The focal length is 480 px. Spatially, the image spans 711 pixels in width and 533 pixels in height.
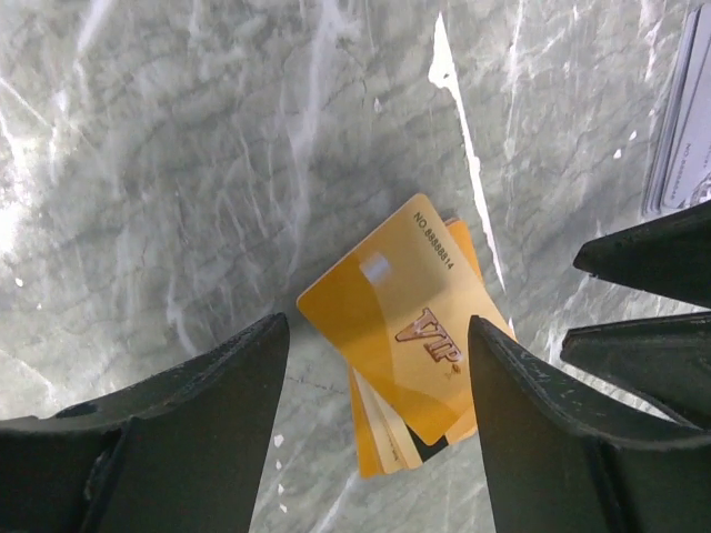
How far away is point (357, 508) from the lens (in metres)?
0.190

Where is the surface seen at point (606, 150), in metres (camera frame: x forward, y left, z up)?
(0.188, -0.103, 0.048)

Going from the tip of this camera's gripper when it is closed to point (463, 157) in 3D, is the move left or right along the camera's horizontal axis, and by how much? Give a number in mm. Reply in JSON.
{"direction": "right", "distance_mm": 31}

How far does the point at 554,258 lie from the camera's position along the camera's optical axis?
0.634 feet

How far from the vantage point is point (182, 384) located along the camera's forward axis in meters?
0.091

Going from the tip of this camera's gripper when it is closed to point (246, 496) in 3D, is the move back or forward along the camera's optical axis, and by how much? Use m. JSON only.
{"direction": "back", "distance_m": 0.038}

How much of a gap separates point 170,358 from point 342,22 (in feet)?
0.359

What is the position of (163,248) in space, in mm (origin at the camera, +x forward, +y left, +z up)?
(137, 52, 5)

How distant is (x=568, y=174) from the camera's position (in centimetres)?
18.4

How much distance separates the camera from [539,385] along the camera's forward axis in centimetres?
8.7

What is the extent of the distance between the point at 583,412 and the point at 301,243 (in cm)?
9.9

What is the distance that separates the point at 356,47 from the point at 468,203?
0.065 metres

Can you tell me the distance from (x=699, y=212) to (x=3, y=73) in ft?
0.636

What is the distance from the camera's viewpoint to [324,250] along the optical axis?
0.507 feet

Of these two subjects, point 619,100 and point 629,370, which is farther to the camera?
point 619,100

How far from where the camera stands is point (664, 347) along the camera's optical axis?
12.5cm

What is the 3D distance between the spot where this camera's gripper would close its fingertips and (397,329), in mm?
18

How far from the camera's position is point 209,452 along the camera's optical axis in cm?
9.0

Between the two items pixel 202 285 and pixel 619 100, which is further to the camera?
pixel 619 100

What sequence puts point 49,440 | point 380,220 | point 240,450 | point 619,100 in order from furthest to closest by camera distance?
point 619,100 > point 380,220 > point 240,450 > point 49,440

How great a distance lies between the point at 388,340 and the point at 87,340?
8.9cm

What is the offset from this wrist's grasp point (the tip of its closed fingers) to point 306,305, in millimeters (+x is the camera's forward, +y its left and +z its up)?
(4, 22, 6)

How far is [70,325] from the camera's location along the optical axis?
0.439ft

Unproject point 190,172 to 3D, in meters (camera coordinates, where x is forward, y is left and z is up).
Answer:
(0.134, 0.044, 0.025)

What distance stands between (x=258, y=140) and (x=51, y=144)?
0.161 feet

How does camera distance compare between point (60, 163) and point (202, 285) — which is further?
point (202, 285)

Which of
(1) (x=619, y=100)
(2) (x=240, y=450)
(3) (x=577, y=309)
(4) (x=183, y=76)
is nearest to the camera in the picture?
(2) (x=240, y=450)
